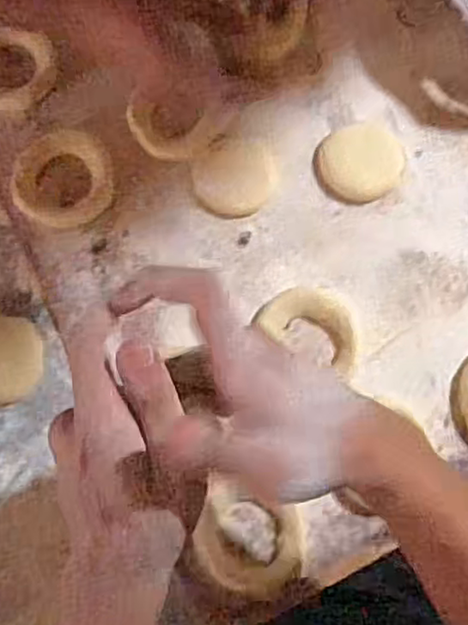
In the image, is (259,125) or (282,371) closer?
(282,371)

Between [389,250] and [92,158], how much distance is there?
0.24 meters

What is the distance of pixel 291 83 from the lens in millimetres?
523

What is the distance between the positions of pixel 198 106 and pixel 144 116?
0.04 metres

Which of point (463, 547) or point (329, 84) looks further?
point (329, 84)

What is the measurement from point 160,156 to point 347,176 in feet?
0.49

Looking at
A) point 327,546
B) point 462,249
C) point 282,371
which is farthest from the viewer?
point 462,249

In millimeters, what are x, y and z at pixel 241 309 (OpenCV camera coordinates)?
(6, -3, 501)

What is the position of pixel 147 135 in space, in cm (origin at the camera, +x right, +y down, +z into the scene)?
(-6.8, -14.0, 51.3)

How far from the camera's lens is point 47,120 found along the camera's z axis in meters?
0.52

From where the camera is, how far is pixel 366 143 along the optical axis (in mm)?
522

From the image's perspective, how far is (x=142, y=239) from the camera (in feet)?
1.67

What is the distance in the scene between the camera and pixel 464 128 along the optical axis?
0.53 m

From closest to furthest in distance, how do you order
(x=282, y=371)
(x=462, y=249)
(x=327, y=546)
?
(x=282, y=371) < (x=327, y=546) < (x=462, y=249)

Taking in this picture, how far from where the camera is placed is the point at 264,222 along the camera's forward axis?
0.52 meters

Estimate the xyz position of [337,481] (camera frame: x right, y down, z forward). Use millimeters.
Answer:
(48, 77, 311)

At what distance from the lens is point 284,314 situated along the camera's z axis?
0.49 m

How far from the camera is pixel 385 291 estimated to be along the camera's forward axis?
50.7 centimetres

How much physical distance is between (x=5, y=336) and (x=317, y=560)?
0.886ft

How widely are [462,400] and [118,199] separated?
29.9 centimetres

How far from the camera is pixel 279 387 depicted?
12.25 inches

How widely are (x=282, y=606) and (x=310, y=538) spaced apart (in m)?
0.05

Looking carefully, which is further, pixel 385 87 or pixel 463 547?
pixel 385 87
